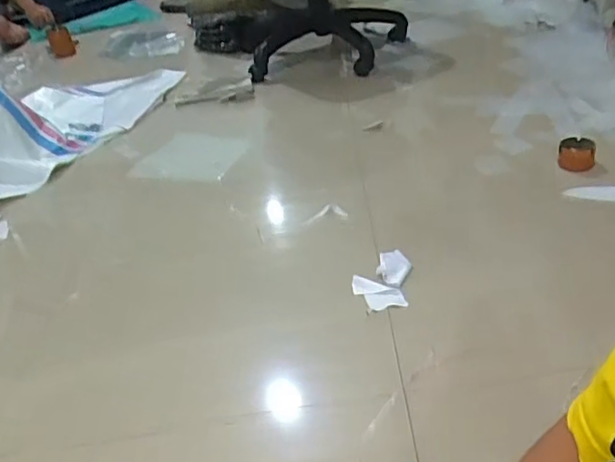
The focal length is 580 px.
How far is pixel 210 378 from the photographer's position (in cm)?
88.4

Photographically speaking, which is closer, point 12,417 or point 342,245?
point 12,417

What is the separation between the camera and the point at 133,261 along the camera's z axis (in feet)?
3.759

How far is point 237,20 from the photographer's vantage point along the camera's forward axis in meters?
1.898

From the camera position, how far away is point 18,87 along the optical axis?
209.5 centimetres

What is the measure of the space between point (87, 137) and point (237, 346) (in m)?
0.940

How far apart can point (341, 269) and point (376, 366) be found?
0.951 ft

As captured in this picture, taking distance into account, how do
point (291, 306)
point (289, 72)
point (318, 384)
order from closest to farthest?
point (318, 384), point (291, 306), point (289, 72)

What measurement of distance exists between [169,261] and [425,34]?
1.451 m

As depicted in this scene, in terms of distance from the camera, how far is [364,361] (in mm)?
868

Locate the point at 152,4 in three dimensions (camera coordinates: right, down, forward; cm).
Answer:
(-64.5, -95.8, 267.4)

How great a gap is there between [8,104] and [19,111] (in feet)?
0.085

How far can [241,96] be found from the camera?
1741 millimetres

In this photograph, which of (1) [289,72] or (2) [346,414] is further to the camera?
(1) [289,72]

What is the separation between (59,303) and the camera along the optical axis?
1.110 m

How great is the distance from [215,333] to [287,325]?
0.117 m

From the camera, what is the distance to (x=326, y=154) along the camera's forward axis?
1485mm

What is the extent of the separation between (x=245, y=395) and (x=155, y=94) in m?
1.115

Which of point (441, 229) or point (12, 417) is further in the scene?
point (441, 229)

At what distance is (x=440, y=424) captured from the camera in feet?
2.420

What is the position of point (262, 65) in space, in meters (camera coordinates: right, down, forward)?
(-0.127, -0.496, 1.832)

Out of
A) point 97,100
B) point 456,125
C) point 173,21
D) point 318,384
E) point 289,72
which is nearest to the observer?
point 318,384

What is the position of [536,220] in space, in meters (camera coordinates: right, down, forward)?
(0.488, -0.022, 1.188)
